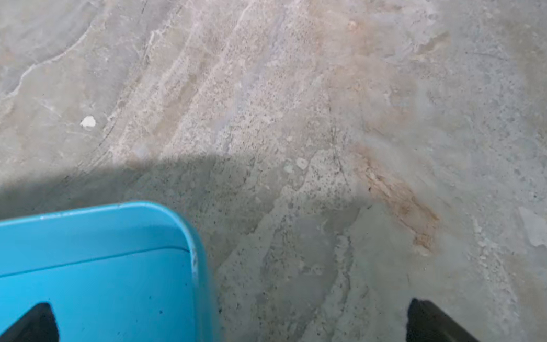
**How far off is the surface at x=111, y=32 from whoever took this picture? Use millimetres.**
221 millimetres from the camera.

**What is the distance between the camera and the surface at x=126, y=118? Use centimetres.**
Looks like 19.5 centimetres.

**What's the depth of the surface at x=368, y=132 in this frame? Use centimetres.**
Its depth is about 20.4 centimetres.

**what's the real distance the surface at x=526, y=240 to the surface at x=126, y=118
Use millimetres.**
Best guess: 209 millimetres.

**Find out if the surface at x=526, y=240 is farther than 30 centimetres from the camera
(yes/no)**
no

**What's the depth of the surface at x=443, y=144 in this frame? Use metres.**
About 0.205 metres from the camera.

